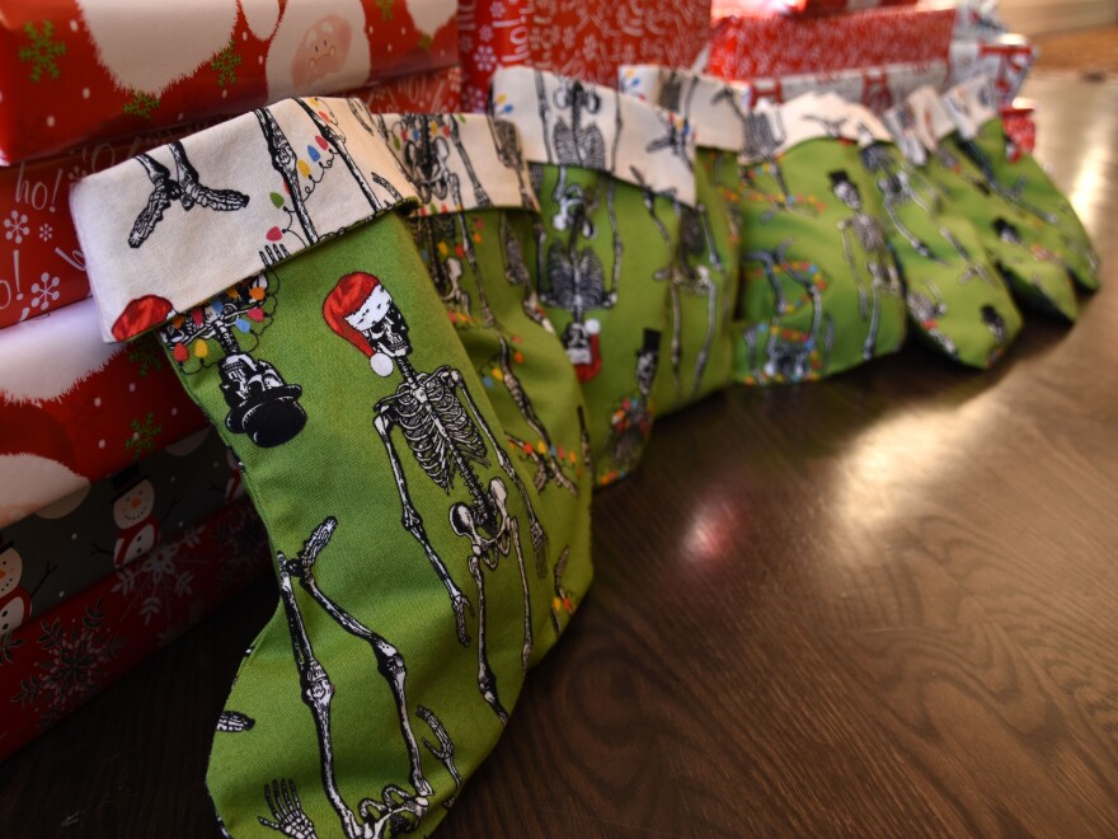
<question>Give me the depth of the green christmas stocking at (x=503, y=313).</question>
<answer>102.2 cm</answer>
<question>Distance from camera: which is greater, the spot at (x=465, y=262) or the spot at (x=917, y=209)?</question>
<answer>the spot at (x=917, y=209)</answer>
<question>What distance is there between the spot at (x=352, y=231) and the spot at (x=465, y=262)?</question>
<answer>16.5 cm</answer>
<question>Distance of the spot at (x=305, y=443) from the lens?</question>
<answer>78.8 cm</answer>
<question>Where along the depth axis is the spot at (x=352, y=231), counting from the camera?</question>
<answer>83.0 cm</answer>
<question>Could you work out the distance between the green christmas stocking at (x=503, y=313) and the spot at (x=305, y=443)?</question>
<answer>27.0 cm</answer>
